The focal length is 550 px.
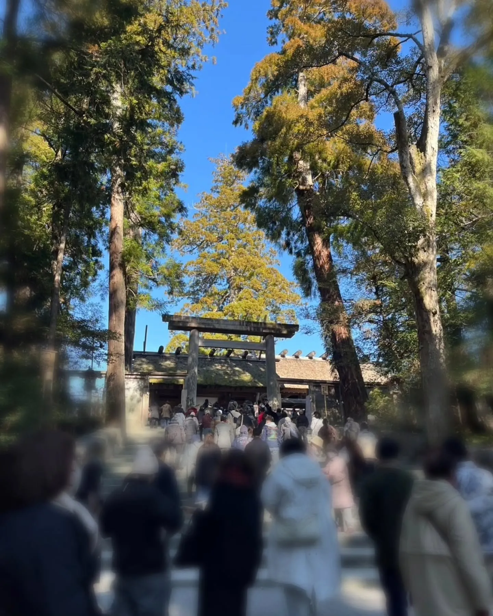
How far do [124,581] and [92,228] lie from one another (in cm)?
1399

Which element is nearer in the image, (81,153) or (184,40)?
(81,153)

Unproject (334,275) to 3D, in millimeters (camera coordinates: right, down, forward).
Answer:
(2604, -956, 16328)

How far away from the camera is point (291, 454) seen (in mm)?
3857

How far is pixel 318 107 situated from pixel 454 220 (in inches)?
236

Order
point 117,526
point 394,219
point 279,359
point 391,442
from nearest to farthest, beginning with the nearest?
point 117,526 < point 391,442 < point 394,219 < point 279,359

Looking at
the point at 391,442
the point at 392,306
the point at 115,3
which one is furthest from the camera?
the point at 392,306

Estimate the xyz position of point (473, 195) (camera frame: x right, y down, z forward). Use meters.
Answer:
(5.43, -2.69, 13.18)

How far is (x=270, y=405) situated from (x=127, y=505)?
1612cm

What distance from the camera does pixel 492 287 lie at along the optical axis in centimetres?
807

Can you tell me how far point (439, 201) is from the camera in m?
14.3

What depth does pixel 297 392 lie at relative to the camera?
25.8m

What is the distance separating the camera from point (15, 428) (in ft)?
21.8

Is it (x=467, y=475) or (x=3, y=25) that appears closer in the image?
(x=467, y=475)

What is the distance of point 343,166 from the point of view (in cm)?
1738

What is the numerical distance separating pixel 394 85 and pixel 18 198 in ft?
30.1

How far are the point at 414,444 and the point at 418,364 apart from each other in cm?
670

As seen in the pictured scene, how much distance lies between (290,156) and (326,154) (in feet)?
3.74

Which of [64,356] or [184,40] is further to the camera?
[184,40]

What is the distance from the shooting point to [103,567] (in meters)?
5.64

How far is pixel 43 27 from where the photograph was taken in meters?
7.57

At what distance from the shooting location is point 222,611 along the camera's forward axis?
3111mm

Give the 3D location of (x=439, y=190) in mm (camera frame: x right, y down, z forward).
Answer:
(5074, -3099, 14562)
